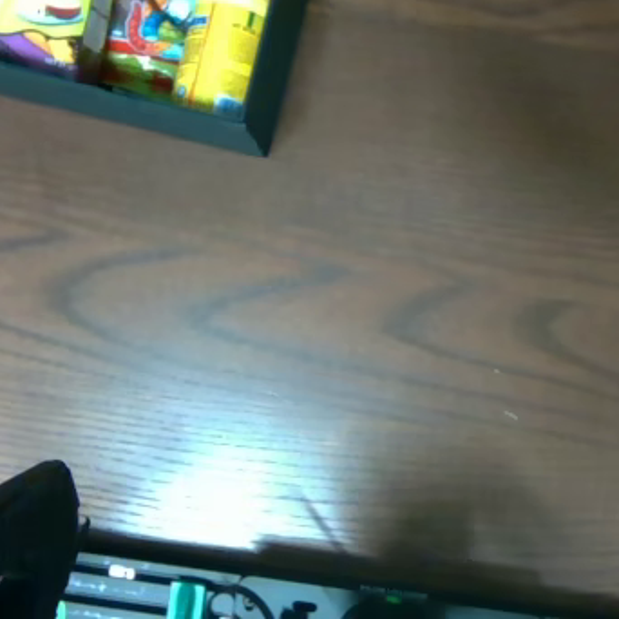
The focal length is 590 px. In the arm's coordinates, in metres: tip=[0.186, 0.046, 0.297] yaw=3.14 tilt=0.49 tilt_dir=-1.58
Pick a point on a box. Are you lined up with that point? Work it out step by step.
Box: pixel (243, 136)
Spot straight below the gripper: (354, 368)
Error right in the picture: about -0.069 m
Error up in the picture: about 0.149 m
Picture right, in the arm's axes = (cos(yaw), sin(yaw)) = (cos(3.14), sin(3.14)) = (-1.000, 0.002)
Picture up, in the arm's axes = (-sin(yaw), cos(yaw)) = (-0.002, -1.000)
Move = error right * picture right + error up * picture up = -0.069 * (-1.000, 0.002) + 0.149 * (-0.002, -1.000) = (0.069, -0.149) m
Goal = tip + move = (0.186, 0.046) + (0.069, -0.149) = (0.255, -0.103) m
Length of the move = sqrt(0.069^2 + (-0.149)^2) = 0.164 m
Lined up (within 0.02 m)? 0.164 >= 0.02, so no
